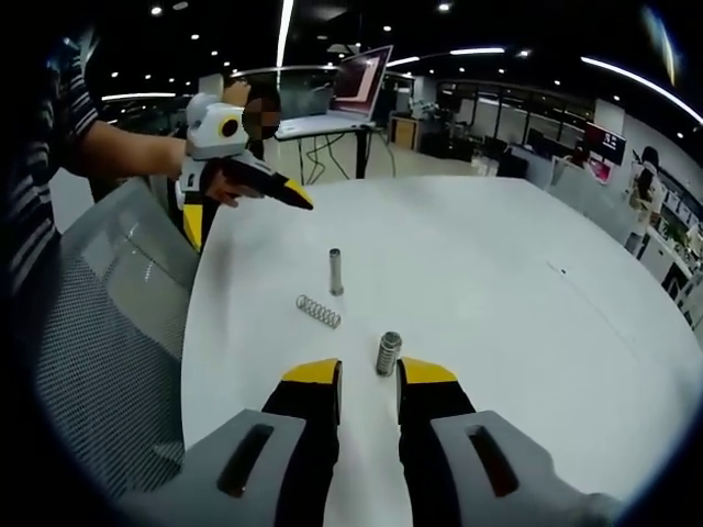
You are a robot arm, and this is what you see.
Q1. In terms of distance to the camera, which is greater: pixel (501, 88) or the sprung pin at pixel (389, 352)?
A1. pixel (501, 88)

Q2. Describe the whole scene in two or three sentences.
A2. A gripper with two fingers reaches over a large white table in an office-like room, where a few small metal parts, including a coiled spring, lie on the surface. At the left, someone holds another gripper device beside a mesh chair. Desks, screens and ceiling lights fill the background.

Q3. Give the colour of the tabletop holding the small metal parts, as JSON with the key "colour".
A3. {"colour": "white"}

Q4. Estimate how far from the lens pixel (512, 127) is. Answer in meters.
A4. around 3.710m

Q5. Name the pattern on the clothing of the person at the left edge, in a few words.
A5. Dark with light stripes

Q6. If you measured from the camera, how much farther would pixel (369, 303) be than pixel (203, 360)? Answer in meters.
A6. around 0.081m

